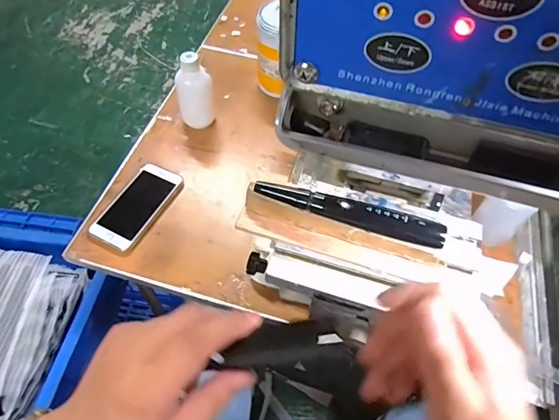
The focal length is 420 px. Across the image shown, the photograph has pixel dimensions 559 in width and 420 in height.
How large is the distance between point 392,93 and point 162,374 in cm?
21.4

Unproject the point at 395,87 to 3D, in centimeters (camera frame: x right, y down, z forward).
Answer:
(4.5, -4.8, 16.1)

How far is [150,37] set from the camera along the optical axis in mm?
2077

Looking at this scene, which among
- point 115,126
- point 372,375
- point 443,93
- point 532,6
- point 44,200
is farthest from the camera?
point 115,126

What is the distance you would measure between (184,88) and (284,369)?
0.805 meters

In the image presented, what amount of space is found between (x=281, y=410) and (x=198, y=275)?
2.213 ft

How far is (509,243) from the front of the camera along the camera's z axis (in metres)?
0.654

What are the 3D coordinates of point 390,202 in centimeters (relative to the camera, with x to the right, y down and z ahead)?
(11.5, -0.9, 43.9)

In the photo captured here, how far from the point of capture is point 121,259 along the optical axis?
2.056 ft

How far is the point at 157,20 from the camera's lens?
2.112 meters

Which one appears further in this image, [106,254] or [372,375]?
[106,254]

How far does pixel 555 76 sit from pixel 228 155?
65.6cm

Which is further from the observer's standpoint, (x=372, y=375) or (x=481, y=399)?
(x=372, y=375)

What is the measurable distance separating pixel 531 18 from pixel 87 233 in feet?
2.120

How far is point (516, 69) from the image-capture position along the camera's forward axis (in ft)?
0.461

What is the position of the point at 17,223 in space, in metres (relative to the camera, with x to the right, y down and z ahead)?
(-0.572, 0.028, 0.908)

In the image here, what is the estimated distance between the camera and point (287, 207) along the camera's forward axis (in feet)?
1.325

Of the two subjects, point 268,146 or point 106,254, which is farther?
point 268,146

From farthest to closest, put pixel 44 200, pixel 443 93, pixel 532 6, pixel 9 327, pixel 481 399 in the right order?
1. pixel 44 200
2. pixel 9 327
3. pixel 481 399
4. pixel 443 93
5. pixel 532 6

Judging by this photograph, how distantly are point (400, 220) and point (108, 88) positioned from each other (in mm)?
1782

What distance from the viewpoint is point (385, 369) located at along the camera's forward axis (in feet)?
1.000

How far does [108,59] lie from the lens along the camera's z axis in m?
1.972

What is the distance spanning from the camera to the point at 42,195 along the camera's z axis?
4.927 feet
